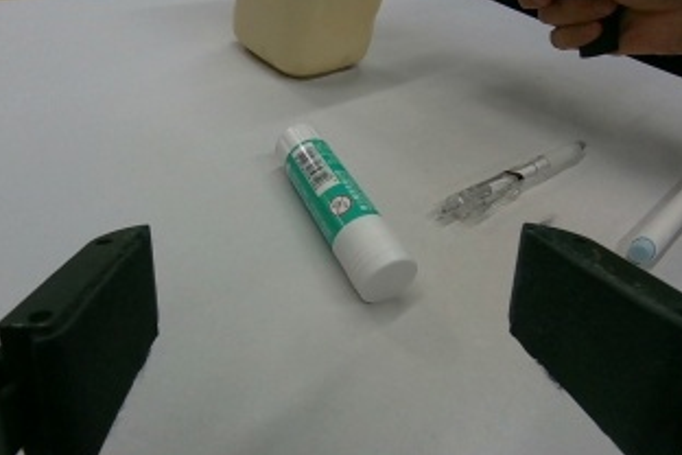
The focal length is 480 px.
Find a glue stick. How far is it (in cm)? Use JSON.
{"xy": [379, 265], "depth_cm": 18.2}
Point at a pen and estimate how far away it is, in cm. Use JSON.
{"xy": [473, 202], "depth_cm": 24.8}
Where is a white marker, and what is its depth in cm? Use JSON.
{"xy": [663, 226], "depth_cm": 25.6}
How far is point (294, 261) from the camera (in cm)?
20.6
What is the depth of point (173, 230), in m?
0.208
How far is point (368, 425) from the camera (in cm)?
15.6
